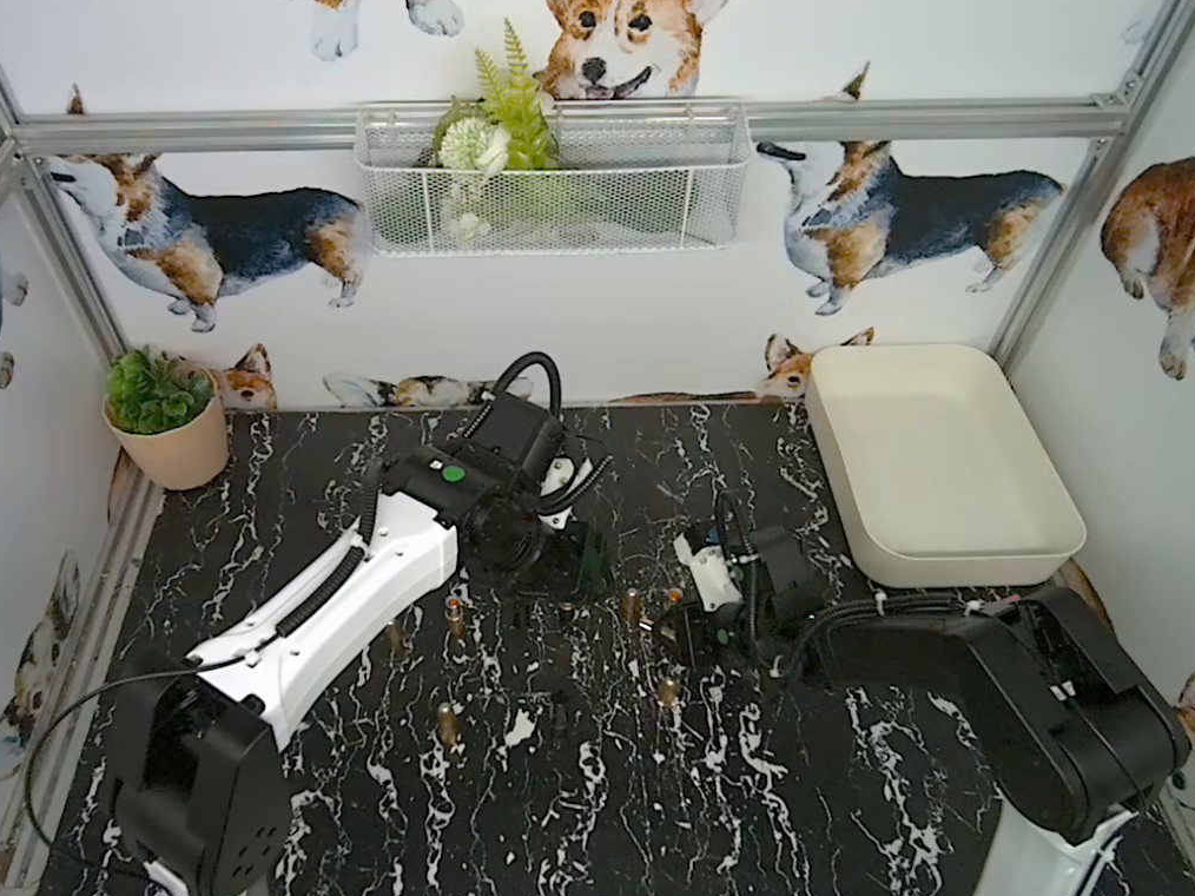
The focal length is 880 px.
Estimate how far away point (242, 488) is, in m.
1.164
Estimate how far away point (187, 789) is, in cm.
48.8
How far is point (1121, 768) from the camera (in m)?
0.508
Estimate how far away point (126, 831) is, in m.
0.502
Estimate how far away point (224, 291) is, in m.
1.123
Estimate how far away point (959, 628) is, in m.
0.568
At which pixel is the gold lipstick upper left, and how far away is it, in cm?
(461, 636), 101.1 cm
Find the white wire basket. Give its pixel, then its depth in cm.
(464, 175), 85.9 cm
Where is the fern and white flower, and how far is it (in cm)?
(495, 142), 82.7 cm
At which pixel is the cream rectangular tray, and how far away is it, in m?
(920, 441), 1.106 m
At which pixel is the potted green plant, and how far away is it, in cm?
(167, 410), 105.1 cm
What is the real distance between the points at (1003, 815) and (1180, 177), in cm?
72.6
